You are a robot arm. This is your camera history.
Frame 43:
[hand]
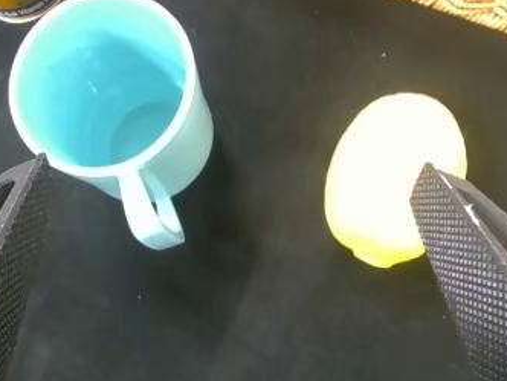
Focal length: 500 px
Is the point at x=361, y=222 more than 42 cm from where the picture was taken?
No.
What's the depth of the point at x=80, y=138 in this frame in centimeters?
The range from the camera to the point at x=80, y=138 is 24.6 cm.
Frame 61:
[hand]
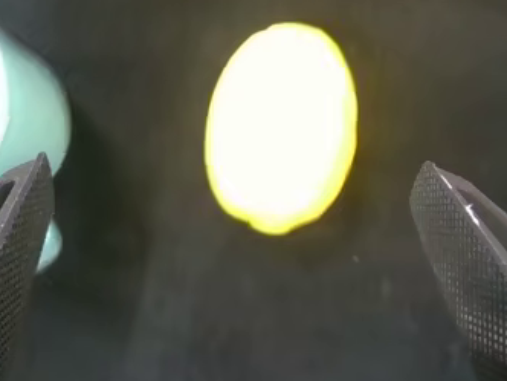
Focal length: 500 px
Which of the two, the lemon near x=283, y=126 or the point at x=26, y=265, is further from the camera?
Between the point at x=26, y=265 and the lemon near x=283, y=126, the one that lies farther from the camera is the lemon near x=283, y=126.
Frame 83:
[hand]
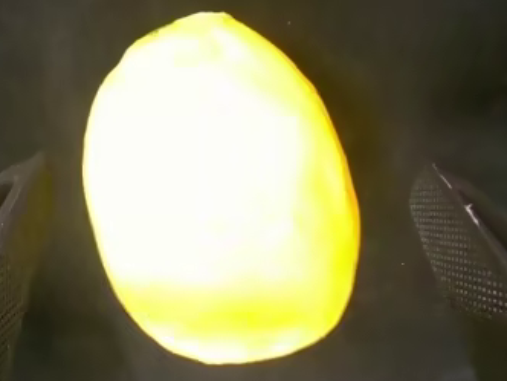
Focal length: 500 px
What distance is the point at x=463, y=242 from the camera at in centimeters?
The image puts the point at x=463, y=242 at a depth of 10.8 cm.
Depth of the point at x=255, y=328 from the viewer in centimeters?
The distance between the camera and the point at x=255, y=328 comes out to 11.1 cm.
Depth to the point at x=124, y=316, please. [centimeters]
Looking through the camera, the point at x=124, y=316 is about 16.6 cm away.
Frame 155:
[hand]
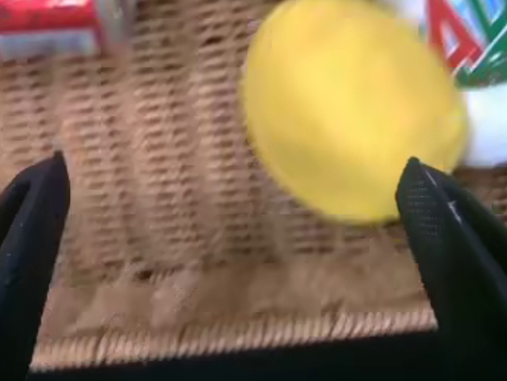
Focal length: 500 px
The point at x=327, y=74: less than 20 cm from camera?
Yes.
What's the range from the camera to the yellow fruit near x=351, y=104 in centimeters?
The depth at the yellow fruit near x=351, y=104 is 14.9 cm.
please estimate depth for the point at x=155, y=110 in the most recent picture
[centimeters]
Measured from the camera, the point at x=155, y=110 in the most recent picture is 21.0 cm away.
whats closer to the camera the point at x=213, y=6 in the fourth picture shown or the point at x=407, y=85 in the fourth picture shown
Of the point at x=213, y=6 in the fourth picture shown and the point at x=407, y=85 in the fourth picture shown, the camera is closer to the point at x=407, y=85 in the fourth picture shown.
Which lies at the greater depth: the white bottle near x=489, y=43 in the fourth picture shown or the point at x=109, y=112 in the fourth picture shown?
Comparing the point at x=109, y=112 in the fourth picture shown and the white bottle near x=489, y=43 in the fourth picture shown, the more distant object is the point at x=109, y=112 in the fourth picture shown.
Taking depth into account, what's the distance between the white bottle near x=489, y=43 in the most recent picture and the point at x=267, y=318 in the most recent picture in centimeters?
Taking depth into account, the white bottle near x=489, y=43 in the most recent picture and the point at x=267, y=318 in the most recent picture are 11.1 cm apart.
